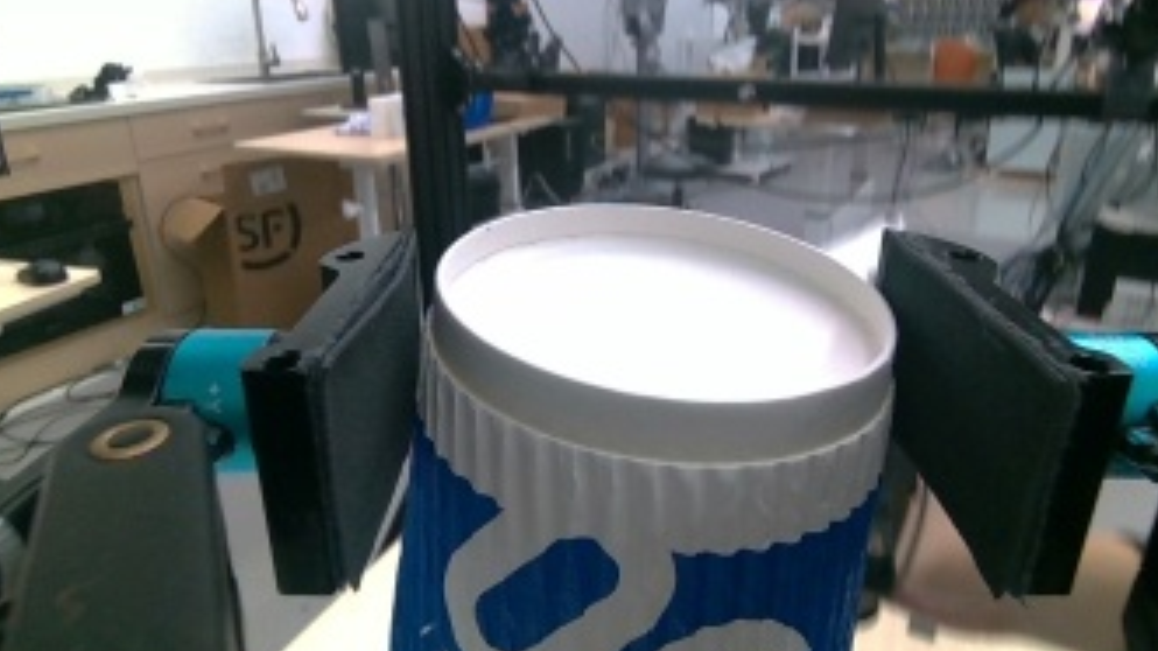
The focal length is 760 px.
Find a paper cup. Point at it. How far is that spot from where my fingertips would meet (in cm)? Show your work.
Where the fingertips would meet: pixel (645, 326), depth ≈ 11.4 cm
Paper cup: pixel (655, 432), depth ≈ 7.3 cm
Ahead = object depth - fingertip depth = 7.3 - 11.4 = -4.1 cm
Right of the fingertips ≈ -0.2 cm
Down from the fingertips ≈ 0.8 cm
Total distance = √(ahead² + right² + down²) = √((-4.1)² + (-0.2)² + 0.8²) = 4.2 cm
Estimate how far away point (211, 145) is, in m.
2.703
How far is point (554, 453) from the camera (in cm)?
7.5
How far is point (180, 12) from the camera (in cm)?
306.0
